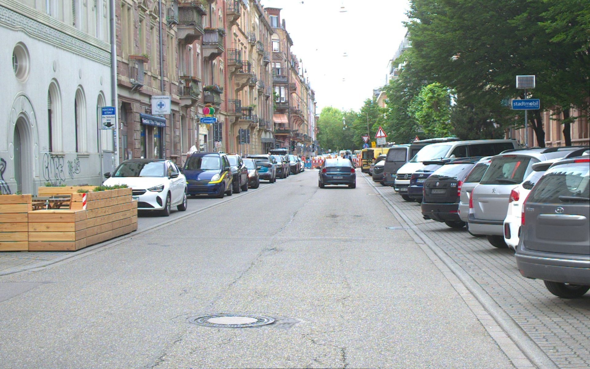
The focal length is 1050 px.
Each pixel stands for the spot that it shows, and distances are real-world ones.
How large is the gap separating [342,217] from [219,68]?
3974 centimetres

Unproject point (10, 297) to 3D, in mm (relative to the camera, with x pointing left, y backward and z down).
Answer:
(2992, -11142, 1230)

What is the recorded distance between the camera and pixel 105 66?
35432 millimetres

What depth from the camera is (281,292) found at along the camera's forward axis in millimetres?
11881

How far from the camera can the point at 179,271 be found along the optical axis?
45.1ft

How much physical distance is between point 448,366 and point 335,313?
2.55 meters

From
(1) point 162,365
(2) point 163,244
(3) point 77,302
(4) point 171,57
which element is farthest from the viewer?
(4) point 171,57

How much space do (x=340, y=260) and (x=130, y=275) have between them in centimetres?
341

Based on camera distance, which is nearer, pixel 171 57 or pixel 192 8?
pixel 171 57

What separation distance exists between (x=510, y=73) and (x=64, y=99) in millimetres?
15556

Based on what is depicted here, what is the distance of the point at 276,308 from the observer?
10.6 metres

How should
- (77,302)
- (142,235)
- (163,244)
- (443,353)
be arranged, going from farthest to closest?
(142,235), (163,244), (77,302), (443,353)

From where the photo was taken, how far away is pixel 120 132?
3752 cm

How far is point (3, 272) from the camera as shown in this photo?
1375 cm

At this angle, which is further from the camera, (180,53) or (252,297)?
(180,53)

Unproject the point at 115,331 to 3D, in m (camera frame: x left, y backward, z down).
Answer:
(1.53, -9.06, 1.29)

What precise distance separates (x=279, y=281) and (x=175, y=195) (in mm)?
13701

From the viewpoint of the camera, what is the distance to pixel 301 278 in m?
13.2

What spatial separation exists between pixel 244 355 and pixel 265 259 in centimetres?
753

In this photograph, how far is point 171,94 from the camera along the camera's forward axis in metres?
47.8

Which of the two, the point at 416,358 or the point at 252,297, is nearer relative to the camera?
the point at 416,358

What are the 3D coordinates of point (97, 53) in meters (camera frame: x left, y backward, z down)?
(6.37, -34.38, -4.13)

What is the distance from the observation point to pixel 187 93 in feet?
170
